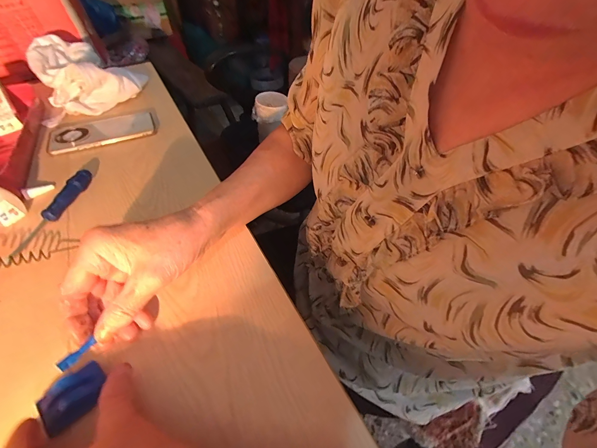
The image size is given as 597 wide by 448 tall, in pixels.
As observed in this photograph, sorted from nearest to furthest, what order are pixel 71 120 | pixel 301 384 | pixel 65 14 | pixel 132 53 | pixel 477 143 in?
pixel 477 143 → pixel 301 384 → pixel 71 120 → pixel 65 14 → pixel 132 53

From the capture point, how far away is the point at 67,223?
0.35 meters

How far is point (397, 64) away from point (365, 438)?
0.938 feet

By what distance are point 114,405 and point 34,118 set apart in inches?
21.42

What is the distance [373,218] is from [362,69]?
127 millimetres

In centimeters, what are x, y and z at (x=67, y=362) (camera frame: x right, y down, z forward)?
(-17.8, 10.7, 21.9)

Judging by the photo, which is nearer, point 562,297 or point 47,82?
point 562,297

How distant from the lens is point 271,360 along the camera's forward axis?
0.830 ft

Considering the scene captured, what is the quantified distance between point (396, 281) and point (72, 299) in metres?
0.26

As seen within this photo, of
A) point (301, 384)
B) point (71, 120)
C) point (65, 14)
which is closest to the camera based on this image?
point (301, 384)

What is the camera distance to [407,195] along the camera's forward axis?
214mm

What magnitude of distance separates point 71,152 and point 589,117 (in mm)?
601

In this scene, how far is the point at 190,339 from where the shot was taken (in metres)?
0.26

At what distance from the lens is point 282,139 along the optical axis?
37.4 cm

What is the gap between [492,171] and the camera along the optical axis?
0.17m

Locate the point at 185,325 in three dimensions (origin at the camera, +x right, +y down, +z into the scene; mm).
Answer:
(-108, 97, 269)

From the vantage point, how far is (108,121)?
1.686ft

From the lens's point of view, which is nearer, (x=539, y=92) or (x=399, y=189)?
(x=539, y=92)

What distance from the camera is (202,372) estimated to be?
0.24 meters

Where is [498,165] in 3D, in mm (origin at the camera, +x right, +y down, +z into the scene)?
(116, -34, 165)

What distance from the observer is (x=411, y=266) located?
0.685 feet

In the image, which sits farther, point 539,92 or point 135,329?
point 135,329

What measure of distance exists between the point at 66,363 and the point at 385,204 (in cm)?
27.9
